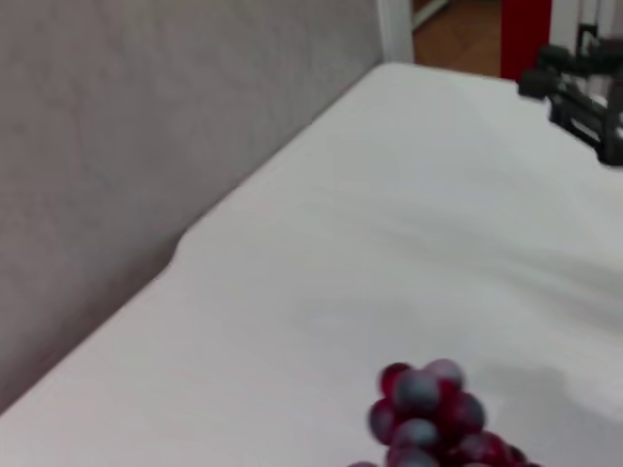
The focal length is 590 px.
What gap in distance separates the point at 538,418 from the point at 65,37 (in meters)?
0.44

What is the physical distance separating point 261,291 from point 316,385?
0.379 ft

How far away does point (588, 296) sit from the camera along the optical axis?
47.2cm

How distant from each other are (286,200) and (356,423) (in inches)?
10.39

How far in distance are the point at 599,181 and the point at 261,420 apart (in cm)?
37.3

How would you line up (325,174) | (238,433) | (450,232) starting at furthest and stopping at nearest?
(325,174) > (450,232) > (238,433)

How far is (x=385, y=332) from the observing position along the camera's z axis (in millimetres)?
488

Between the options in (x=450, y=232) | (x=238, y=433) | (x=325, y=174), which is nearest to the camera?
(x=238, y=433)

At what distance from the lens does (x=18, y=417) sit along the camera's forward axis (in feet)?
1.64

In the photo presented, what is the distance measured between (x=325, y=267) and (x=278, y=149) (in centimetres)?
19.6

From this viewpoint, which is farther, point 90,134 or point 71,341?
point 71,341

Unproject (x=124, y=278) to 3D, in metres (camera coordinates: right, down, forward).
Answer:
(-0.180, 0.043, 0.593)

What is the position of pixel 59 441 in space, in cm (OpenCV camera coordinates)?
(-19.6, 16.5, 48.0)

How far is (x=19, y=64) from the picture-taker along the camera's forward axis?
1.434 feet

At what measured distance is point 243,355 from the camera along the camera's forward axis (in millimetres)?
502

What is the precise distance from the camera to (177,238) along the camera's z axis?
2.055 ft

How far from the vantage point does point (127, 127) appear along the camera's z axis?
52.3 centimetres

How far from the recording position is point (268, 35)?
1.992ft

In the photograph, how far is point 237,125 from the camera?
24.50 inches

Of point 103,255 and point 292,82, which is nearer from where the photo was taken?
point 103,255

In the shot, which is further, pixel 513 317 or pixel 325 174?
pixel 325 174

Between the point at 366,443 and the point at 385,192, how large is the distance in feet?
0.87

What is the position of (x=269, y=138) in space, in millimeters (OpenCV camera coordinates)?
(-40, -110, 669)
